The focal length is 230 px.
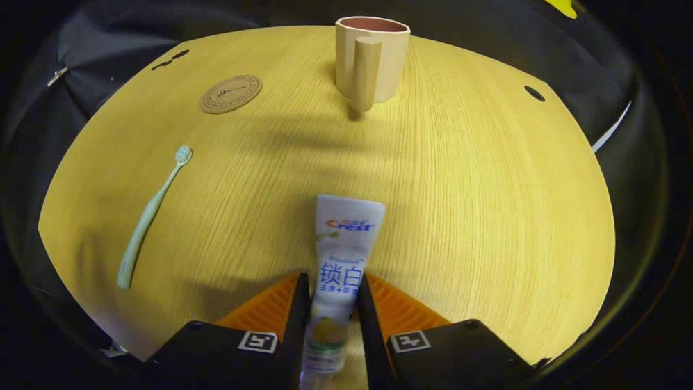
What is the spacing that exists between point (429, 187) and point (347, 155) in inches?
3.21

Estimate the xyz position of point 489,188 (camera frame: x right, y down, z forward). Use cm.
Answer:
(14.3, -0.4, 19.0)

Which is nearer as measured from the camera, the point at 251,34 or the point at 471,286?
the point at 471,286

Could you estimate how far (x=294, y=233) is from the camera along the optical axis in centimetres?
16.5

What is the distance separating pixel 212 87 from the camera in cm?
25.2

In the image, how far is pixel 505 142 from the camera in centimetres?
22.0

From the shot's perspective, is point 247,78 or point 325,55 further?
point 325,55

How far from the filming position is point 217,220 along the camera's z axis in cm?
16.5

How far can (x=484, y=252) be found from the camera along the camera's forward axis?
16.0 centimetres

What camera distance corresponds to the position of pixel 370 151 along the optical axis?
0.20m

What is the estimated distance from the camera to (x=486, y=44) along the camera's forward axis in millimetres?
324

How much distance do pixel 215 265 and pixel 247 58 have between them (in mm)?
377

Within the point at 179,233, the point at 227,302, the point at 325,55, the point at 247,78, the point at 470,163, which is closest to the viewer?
the point at 227,302

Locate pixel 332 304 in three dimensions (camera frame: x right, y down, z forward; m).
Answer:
(-0.007, 0.075, 0.121)

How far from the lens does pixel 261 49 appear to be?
1.024ft

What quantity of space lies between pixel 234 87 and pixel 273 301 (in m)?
0.30

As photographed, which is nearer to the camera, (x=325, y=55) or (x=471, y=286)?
(x=471, y=286)

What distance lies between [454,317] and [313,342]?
0.353 ft

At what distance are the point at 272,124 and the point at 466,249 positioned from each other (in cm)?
23.1

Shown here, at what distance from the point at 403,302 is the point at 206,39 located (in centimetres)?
74.9

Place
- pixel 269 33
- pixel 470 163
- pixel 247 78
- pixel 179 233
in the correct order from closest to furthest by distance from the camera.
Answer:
1. pixel 179 233
2. pixel 470 163
3. pixel 247 78
4. pixel 269 33

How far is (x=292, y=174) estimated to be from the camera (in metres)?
0.19

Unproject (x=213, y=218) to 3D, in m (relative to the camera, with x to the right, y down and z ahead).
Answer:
(-0.113, 0.025, 0.165)
